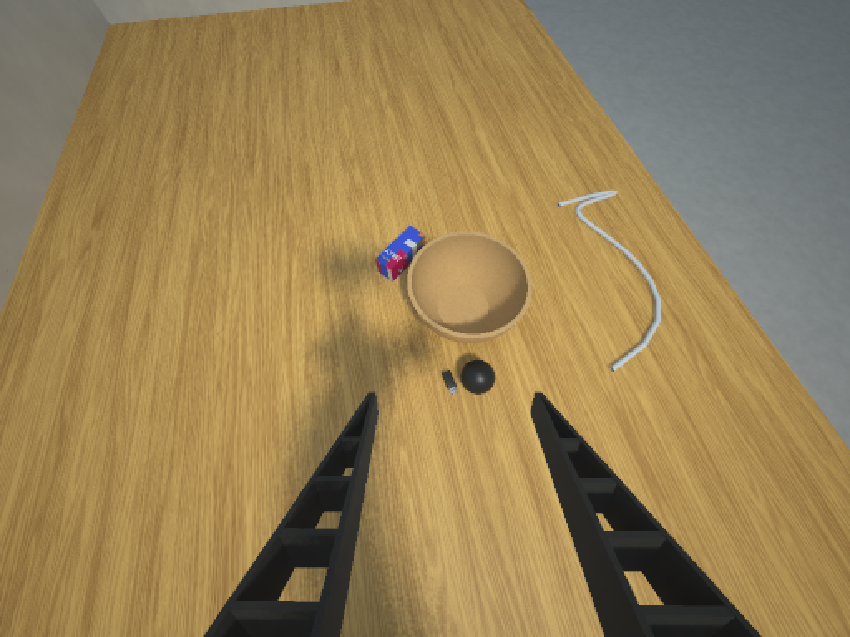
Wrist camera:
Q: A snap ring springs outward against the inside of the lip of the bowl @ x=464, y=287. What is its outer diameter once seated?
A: About 133 mm
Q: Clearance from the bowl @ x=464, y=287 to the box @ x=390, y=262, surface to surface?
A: About 33 mm
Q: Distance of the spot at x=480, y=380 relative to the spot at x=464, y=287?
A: About 142 mm
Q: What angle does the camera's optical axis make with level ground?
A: About 65 deg
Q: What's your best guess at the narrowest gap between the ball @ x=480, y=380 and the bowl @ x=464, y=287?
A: About 19 mm
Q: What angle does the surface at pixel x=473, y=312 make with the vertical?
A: About 90 deg
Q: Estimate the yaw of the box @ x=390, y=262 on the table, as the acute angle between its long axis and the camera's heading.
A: About 38 deg
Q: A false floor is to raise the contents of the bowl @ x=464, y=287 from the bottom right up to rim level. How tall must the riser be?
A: About 66 mm
